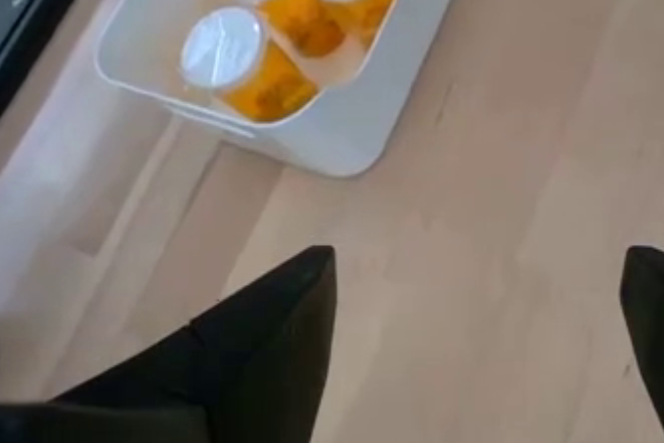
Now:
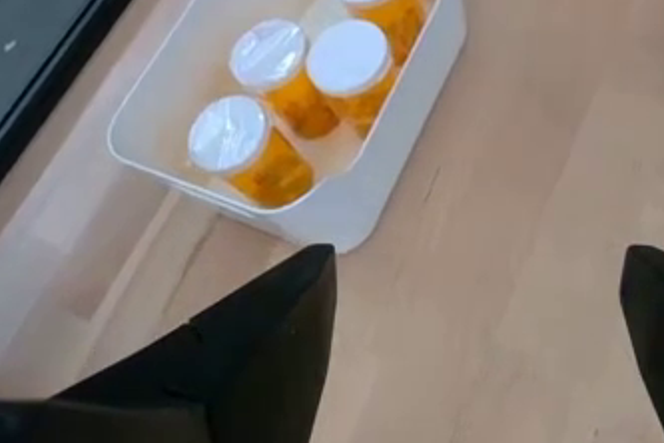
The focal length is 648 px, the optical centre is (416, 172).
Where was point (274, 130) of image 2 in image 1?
[271, 44]
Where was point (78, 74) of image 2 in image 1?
[70, 5]
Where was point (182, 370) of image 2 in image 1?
on the gripper
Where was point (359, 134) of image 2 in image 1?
[364, 45]
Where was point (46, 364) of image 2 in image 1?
[55, 302]
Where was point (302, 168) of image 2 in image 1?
[305, 87]
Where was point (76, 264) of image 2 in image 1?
[79, 200]
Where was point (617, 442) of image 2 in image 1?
hidden
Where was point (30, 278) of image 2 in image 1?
[33, 216]
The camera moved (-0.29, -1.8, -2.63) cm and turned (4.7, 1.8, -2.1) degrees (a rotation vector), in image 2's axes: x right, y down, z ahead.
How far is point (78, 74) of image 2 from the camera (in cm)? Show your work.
Same point in image 1: (70, 5)
Lens distortion: small
Without the rotation = (70, 5) rotated by (-4.7, -1.8, 2.1) degrees = (56, 45)
Parallax in y = 45 - 74 = -29 px
Pixels from centre = 45 - 172 = -127 px
Depth = (focal length * move down - pixels from centre * move ahead) / parallax = (648 * (-1.8) - (-127) * (-2.63)) / (-29) = (-1166.4 - 334.01) / (-29) = -1500.41 / (-29) = 51.7 cm
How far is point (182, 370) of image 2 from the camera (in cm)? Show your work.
Same point in image 1: it moves with the camera, so can't triangulate
Depth: about 6.5 cm
